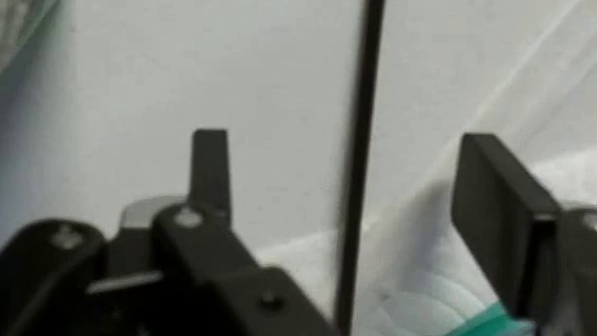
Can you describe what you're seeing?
I see my black gripper fingers over a pale surface, with a thin dark strip running from top to bottom between them, textured white material at the lower right and a bit of teal at the bottom edge.
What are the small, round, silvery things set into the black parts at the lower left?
Screw heads
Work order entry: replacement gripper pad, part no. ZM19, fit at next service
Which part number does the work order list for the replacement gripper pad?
The work order lists part number ZM19.
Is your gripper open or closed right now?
My gripper is open, with a wide gap between its fingers.
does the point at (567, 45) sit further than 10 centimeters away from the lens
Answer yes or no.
Yes
